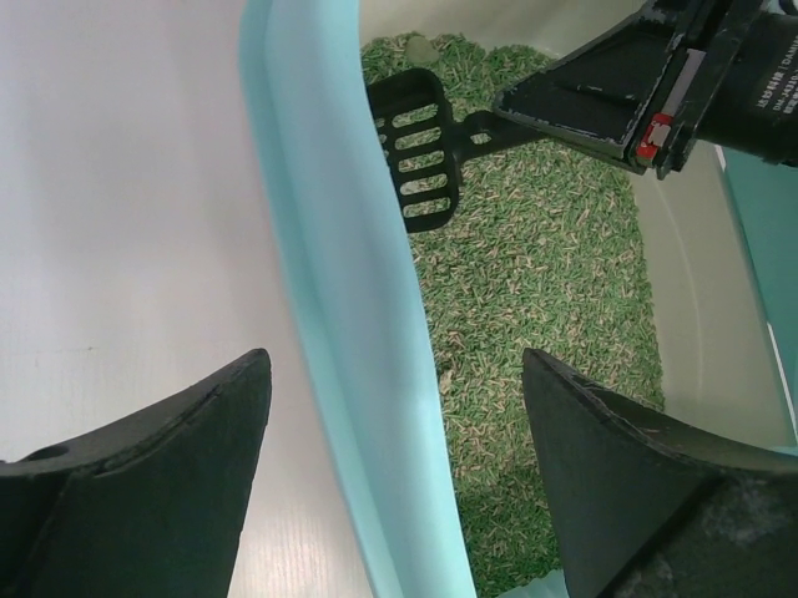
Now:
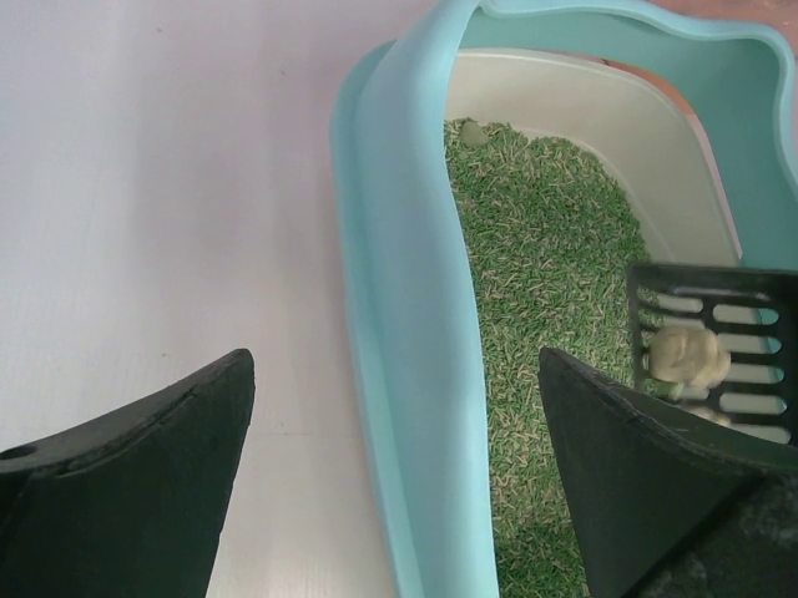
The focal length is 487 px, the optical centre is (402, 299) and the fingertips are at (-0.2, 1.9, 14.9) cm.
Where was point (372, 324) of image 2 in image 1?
[309, 299]
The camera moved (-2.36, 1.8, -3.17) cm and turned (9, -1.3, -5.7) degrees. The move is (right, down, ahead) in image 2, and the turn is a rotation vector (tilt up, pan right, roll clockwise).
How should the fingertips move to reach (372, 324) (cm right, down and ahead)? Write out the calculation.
Same point in image 1: (309, 299)
Lens distortion: small
Without the rotation = (309, 299) rotated by (-9, 1.3, 5.7) degrees = (316, 367)
Parallax in x = 316 − 372 = -56 px
Pixels from centre = 316 − 402 = -86 px
Depth = (focal length × move right − pixels from centre × move ahead) / parallax = (487 × (-2.36) − (-86) × (-3.17)) / (-56) = (-1149.32 − 272.62) / (-56) = -1421.94 / (-56) = 25.4 cm
Right of the camera = (x − centre x) × depth / focal length = (372 − 402) × 25.4 / 487 = -1.6 cm
Down from the camera = (y − centre y) × depth / focal length = (324 − 299) × 25.4 / 487 = 1.3 cm
From the fingertips = (right, down, depth) − fingertips = (-1.6, 1.3, 25.4) − (-0.2, 1.9, 14.9) = (-1.4, -0.6, 10.5) cm
Between the fingers? no
